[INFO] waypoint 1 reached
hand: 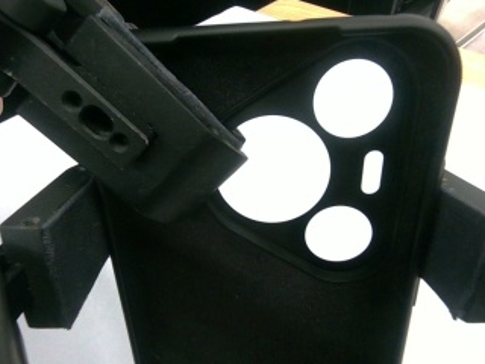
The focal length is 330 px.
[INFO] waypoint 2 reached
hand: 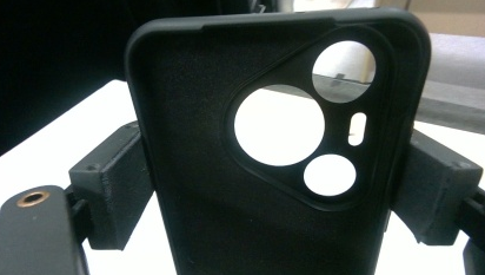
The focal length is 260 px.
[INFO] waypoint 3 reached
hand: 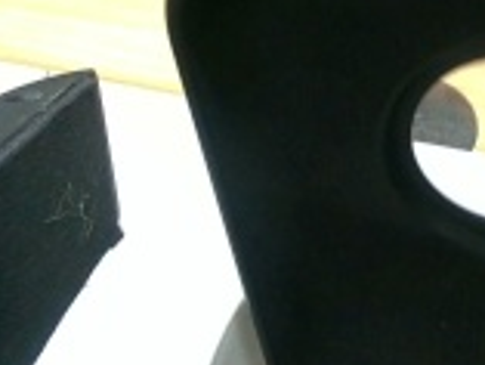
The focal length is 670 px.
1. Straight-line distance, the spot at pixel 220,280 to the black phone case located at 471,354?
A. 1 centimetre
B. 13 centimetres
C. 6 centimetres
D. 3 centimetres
B.
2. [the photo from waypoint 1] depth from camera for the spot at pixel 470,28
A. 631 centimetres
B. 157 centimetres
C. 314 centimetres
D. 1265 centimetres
B.
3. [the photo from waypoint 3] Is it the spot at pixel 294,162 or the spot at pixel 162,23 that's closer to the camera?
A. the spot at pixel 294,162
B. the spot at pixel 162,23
A.
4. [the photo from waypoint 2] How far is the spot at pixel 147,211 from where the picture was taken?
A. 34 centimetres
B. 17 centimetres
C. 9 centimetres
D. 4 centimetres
A.
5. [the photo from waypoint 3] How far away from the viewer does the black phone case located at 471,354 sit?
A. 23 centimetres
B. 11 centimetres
B.
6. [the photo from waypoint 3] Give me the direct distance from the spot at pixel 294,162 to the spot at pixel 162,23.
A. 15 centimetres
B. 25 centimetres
B.
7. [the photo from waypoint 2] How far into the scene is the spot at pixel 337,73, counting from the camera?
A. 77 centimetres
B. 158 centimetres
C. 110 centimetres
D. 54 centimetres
B.
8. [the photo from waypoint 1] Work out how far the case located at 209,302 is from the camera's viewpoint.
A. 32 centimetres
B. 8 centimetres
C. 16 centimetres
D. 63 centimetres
B.
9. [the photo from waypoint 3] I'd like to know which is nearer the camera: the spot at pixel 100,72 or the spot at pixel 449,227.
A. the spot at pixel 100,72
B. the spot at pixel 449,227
B.
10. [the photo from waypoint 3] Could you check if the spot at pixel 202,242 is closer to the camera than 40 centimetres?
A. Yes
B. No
A.
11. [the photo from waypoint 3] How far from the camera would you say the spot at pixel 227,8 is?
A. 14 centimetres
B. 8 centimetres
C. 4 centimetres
B.
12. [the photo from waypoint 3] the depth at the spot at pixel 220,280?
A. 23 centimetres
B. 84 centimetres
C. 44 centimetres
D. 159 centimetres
A.
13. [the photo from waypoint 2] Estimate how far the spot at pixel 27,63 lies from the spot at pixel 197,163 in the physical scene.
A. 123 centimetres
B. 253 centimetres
A.
